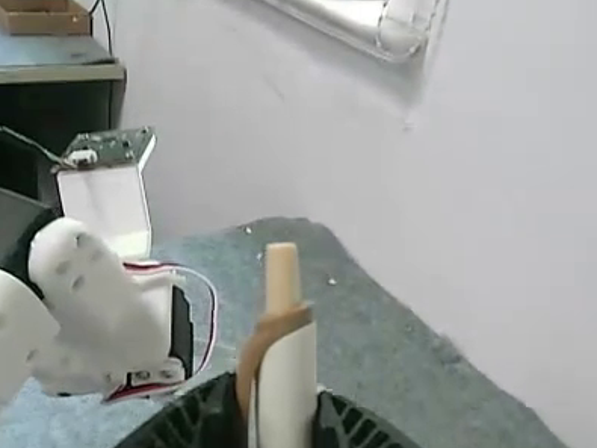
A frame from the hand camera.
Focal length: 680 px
Operator: Give me the range from the camera to the pen at (x=281, y=338). In centimetres, please. A rough figure will do. Just the number.
Robot: 12
Operator: Give me the range from the camera to the surface at (x=2, y=385). In centimetres, please. A rough figure will do. Just the number.
Robot: 19
Operator: Give me the range from the camera to the surface at (x=241, y=447). In centimetres, please. A rough figure will do. Just the number.
Robot: 12
Operator: Give me the range from the camera to the surface at (x=162, y=338). In centimetres, please. A rough figure will do. Just the number.
Robot: 26
Operator: Give me the range from the camera to the surface at (x=549, y=34). In centimetres, please. A rough figure will do. Just the number.
Robot: 55
Operator: Give me the range from the camera to the surface at (x=552, y=385). In centimetres, please. A rough figure will do. Just the number.
Robot: 59
